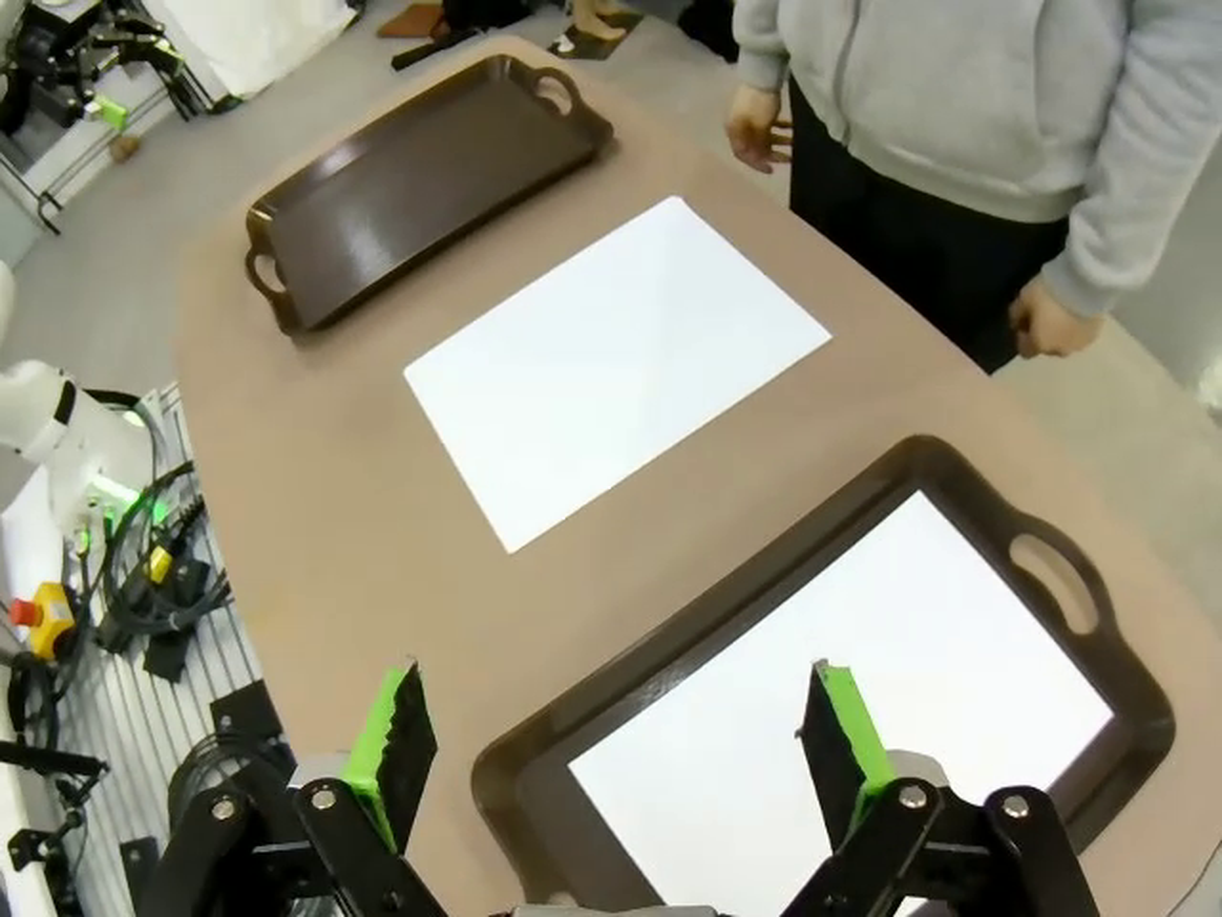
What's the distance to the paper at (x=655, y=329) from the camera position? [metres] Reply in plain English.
From the viewpoint of this photo, the paper at (x=655, y=329) is 0.551 m away.
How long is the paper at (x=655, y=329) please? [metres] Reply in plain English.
Tip to tip, the paper at (x=655, y=329) measures about 0.297 m.
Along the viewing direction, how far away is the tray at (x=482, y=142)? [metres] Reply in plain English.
Seen from the camera, the tray at (x=482, y=142) lies at a depth of 0.708 m.
